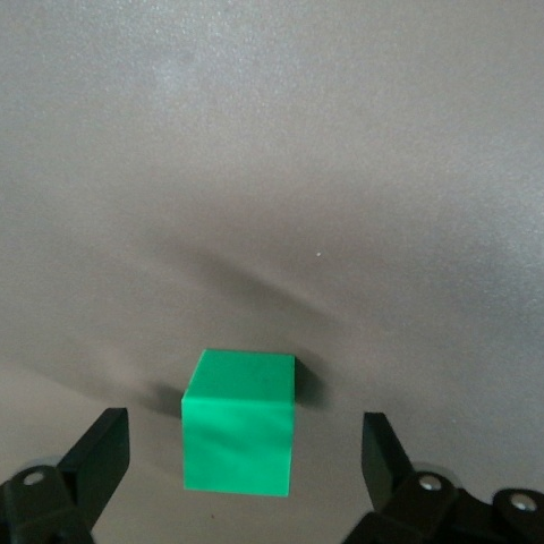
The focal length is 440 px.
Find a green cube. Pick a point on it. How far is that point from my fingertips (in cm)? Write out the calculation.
Where the fingertips would meet: at (245, 442), depth: about 16.4 cm
Green cube: at (239, 435), depth: about 13.2 cm
Forward = object depth - fingertip depth = 13.2 - 16.4 = -3.2 cm
Right of the fingertips: about 0.0 cm
Down from the fingertips: about -1.4 cm
Total distance = sqrt(forward^2 + right^2 + down^2) = sqrt((-3.2)^2 + 0.0^2 + (-1.4)^2) = 3.5 cm
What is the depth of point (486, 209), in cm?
13.6
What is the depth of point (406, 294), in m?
0.15
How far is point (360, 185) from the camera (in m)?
0.14
